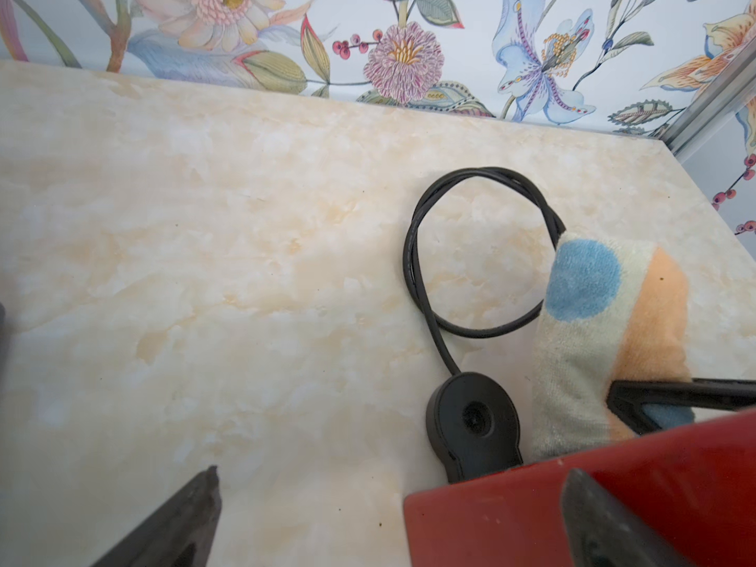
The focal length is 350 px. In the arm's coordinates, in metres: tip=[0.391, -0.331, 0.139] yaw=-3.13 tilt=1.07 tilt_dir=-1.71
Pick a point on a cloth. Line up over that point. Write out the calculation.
Cloth: at (612, 321)
Going straight down, the gripper lands at: (334, 518)
Gap right in the picture: about 0.127 m
Gap up in the picture: about 0.082 m
Picture right, in the arm's axes = (cos(yaw), sin(yaw)) = (cos(-3.13), sin(-3.13)) = (-1.000, -0.012)
Picture up, in the arm's axes = (-sin(yaw), cos(yaw)) = (0.012, -1.000)
Move = gap right * picture right + gap up * picture up = 0.127 * (-1.000, -0.012) + 0.082 * (0.012, -1.000) = (-0.126, -0.084) m
Goal = tip + move = (0.391, -0.331) + (-0.126, -0.084) = (0.265, -0.415) m
Distance to move = sqrt((-0.126)^2 + (-0.084)^2) = 0.151 m
Lined up already (within 0.02 m)? 0.151 >= 0.02, so no
